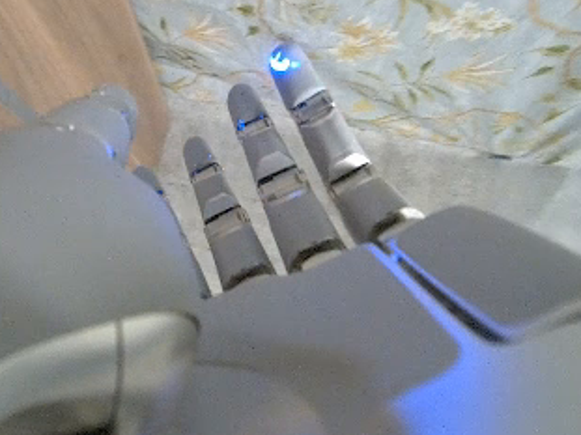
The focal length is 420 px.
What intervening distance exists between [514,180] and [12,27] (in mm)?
986

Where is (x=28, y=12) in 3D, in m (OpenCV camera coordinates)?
(-0.259, -0.187, 0.361)

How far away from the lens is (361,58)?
695 mm

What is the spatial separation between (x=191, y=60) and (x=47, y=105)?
384mm

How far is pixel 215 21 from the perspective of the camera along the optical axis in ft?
2.113

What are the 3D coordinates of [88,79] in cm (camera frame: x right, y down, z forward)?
(-27.2, -17.1, 51.1)

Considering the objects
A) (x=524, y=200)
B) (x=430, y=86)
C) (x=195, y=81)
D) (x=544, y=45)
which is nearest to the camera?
(x=544, y=45)

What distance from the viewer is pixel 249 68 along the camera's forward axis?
76.4 centimetres

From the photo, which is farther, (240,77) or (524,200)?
(524,200)

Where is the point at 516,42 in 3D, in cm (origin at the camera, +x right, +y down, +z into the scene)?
(30.4, -22.6, 62.4)

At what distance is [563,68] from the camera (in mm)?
666

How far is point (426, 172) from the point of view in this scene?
992 mm

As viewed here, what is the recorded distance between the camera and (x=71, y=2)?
43.4 centimetres

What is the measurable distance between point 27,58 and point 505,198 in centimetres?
94.8

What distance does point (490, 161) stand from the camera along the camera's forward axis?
3.287 feet

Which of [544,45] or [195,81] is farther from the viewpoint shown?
[195,81]

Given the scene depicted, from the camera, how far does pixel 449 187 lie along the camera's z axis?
98.9cm

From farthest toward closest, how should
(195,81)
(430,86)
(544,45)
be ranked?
(195,81) > (430,86) > (544,45)

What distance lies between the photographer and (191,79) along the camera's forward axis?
835 millimetres

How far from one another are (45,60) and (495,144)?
854mm

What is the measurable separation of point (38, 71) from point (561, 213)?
3.349 feet

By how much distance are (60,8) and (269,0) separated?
29.2 cm

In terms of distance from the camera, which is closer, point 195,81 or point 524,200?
point 195,81
